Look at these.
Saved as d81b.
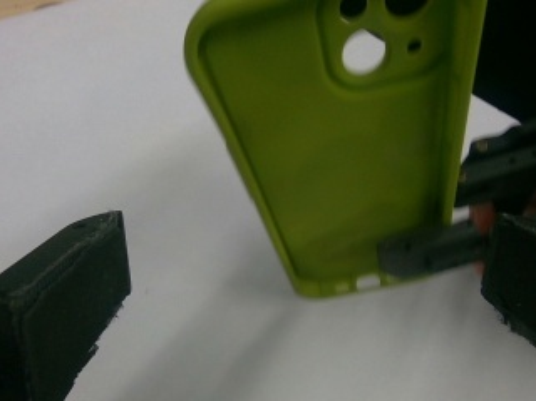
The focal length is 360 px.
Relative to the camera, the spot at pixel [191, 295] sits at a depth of 8.0 inches.
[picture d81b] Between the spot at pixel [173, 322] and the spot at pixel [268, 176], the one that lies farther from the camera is the spot at pixel [173, 322].
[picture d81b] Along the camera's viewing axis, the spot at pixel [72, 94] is 10.4 inches out.
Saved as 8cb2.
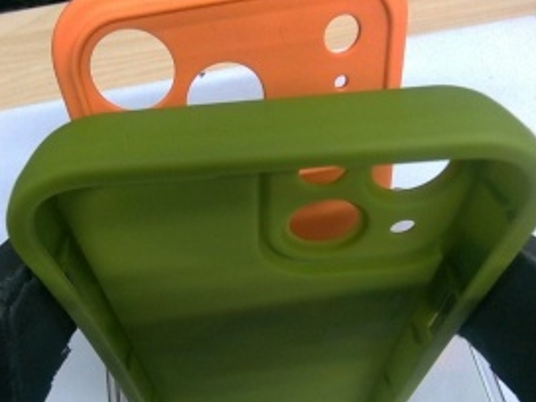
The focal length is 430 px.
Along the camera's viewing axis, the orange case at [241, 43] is 3.5 inches out.
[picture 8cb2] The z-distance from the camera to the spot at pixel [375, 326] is 3.9 inches.
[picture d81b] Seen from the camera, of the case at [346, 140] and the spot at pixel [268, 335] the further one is the spot at pixel [268, 335].
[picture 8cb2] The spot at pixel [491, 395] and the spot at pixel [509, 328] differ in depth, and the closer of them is the spot at pixel [509, 328].
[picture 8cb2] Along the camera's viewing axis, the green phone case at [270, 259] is 3.1 inches out.
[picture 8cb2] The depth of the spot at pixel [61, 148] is 2.2 inches.
